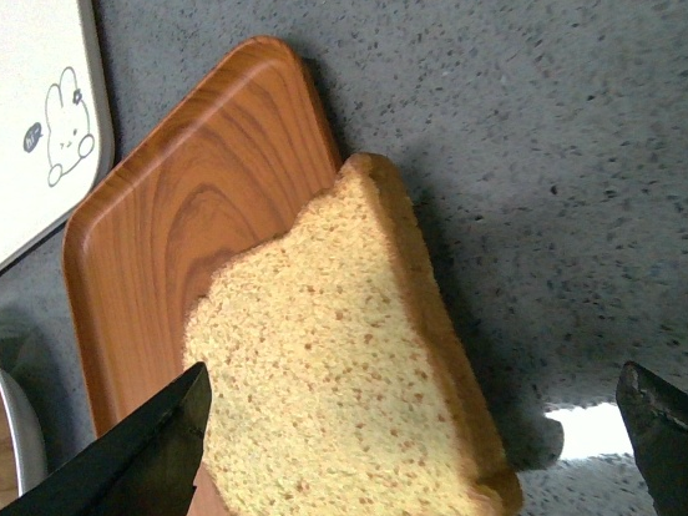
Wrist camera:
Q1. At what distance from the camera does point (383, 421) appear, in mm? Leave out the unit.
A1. 150

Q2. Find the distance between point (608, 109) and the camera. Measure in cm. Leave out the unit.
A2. 14.2

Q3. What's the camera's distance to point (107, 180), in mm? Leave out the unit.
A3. 286

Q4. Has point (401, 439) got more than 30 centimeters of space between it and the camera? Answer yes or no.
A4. No

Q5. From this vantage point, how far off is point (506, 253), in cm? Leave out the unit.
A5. 16.0

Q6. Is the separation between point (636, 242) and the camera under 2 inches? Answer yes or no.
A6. No

